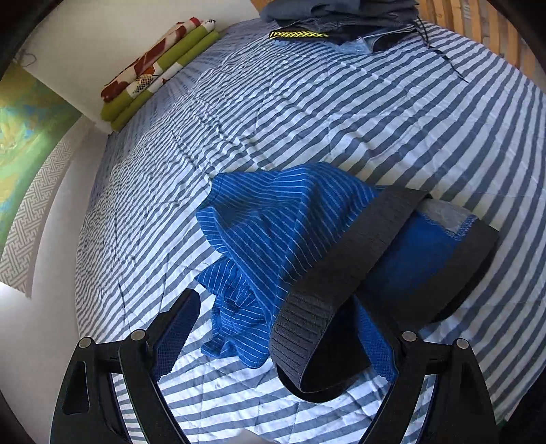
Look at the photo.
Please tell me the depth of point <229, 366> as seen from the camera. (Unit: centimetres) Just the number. 18.2
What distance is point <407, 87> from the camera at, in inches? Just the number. 7.4
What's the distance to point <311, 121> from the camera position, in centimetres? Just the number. 23.4
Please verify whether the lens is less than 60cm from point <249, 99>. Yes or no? Yes.
